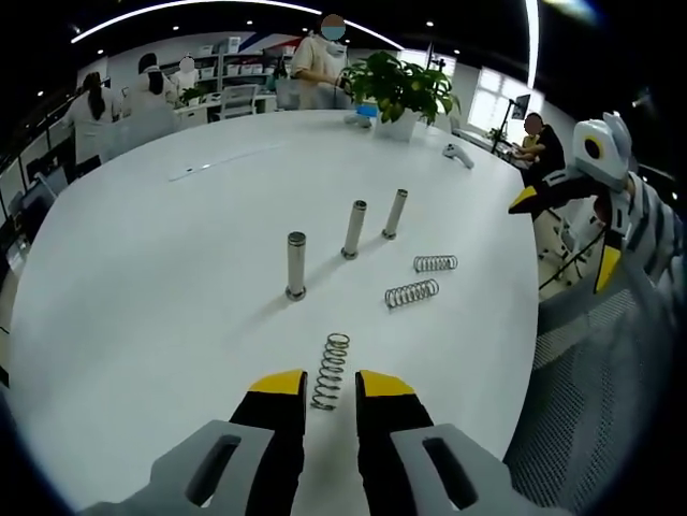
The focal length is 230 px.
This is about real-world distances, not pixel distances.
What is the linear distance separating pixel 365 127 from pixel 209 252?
83.9 centimetres

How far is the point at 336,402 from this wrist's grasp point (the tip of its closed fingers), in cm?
3.1

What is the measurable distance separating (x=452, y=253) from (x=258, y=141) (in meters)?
0.52

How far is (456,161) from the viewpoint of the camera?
661 millimetres

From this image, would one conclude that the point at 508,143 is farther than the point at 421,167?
Yes

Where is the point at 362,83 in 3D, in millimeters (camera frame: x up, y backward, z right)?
(622, -577, 82)

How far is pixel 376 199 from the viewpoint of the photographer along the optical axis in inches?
12.72

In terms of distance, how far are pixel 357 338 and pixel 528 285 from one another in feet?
0.89

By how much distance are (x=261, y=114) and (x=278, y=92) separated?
134.3 cm

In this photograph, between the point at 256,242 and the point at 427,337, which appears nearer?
the point at 427,337

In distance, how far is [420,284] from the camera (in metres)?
0.20

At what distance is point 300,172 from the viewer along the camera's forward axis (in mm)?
360

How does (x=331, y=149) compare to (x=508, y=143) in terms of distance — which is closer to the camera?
(x=331, y=149)

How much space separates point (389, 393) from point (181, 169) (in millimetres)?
499

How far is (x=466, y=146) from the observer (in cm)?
110.4

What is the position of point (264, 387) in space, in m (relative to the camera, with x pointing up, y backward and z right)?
(-0.050, -0.082, -0.031)

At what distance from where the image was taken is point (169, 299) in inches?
6.22

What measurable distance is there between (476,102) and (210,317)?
19.819 feet

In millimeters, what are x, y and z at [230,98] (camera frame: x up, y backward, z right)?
(2203, -2094, -1404)

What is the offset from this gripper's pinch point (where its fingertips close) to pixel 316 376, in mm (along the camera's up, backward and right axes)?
(-14, -23, -18)

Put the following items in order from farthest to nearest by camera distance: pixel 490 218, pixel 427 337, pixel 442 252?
1. pixel 490 218
2. pixel 442 252
3. pixel 427 337

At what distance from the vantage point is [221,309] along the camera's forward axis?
163 millimetres

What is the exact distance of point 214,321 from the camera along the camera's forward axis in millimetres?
154

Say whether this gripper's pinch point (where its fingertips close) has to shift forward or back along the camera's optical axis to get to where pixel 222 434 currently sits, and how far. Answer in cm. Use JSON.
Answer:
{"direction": "back", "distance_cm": 6.8}

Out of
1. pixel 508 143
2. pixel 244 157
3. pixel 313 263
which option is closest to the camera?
pixel 313 263

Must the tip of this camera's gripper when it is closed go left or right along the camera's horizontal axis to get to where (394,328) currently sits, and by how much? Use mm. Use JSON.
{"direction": "right", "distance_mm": 42}

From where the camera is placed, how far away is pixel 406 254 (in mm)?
241
